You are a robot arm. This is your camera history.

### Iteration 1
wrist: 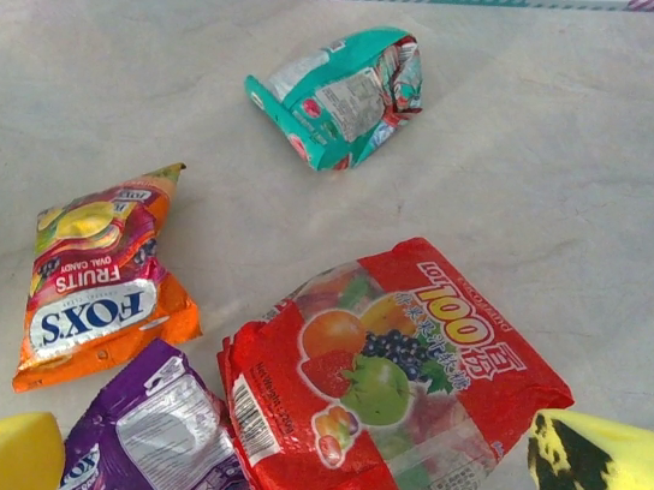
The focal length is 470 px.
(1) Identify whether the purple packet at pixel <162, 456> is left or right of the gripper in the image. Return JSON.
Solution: {"result": "left"}

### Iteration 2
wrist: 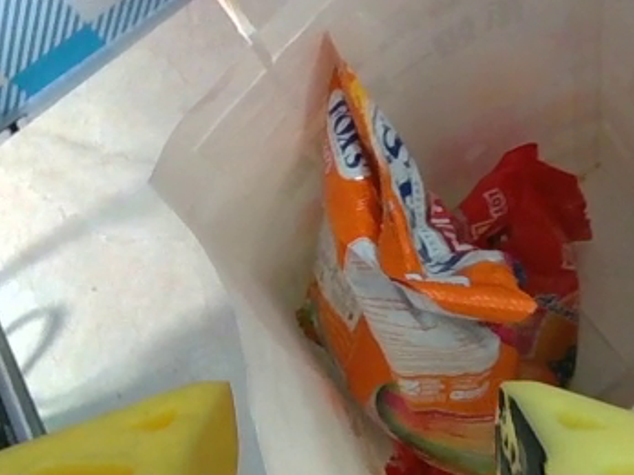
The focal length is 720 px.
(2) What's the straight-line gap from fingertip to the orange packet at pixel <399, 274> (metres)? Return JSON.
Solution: {"result_m": 0.129}
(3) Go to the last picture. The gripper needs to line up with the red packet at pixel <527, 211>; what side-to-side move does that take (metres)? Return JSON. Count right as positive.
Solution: {"right_m": 0.081}

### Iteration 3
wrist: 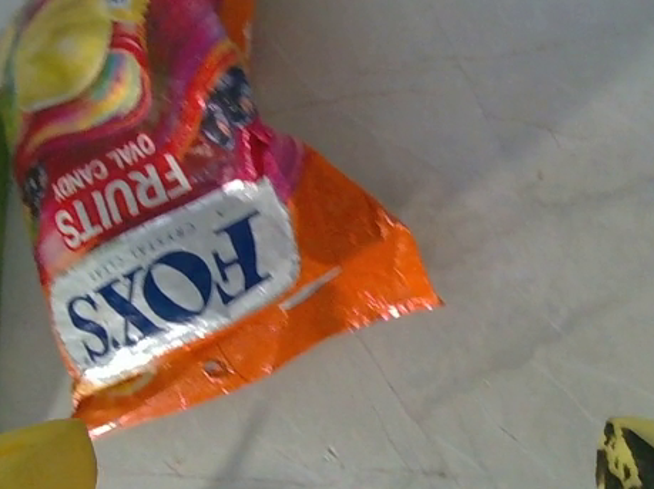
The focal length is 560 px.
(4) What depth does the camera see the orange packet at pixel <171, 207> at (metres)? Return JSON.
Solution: {"result_m": 0.149}
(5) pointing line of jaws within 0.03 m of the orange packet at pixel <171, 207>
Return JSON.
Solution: {"result": false}
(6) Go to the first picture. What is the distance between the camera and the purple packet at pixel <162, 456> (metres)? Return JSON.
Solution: {"result_m": 0.275}
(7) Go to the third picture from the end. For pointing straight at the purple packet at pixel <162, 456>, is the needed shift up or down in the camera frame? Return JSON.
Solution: {"result": "down"}
